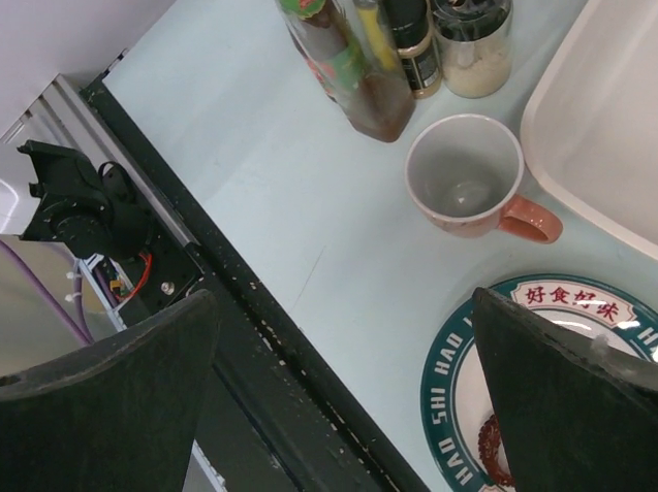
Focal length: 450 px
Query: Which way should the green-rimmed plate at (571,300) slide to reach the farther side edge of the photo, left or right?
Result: Left.
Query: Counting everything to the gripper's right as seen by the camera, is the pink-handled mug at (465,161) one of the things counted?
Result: Yes.
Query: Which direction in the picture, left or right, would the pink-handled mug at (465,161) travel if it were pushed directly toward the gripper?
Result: Left.
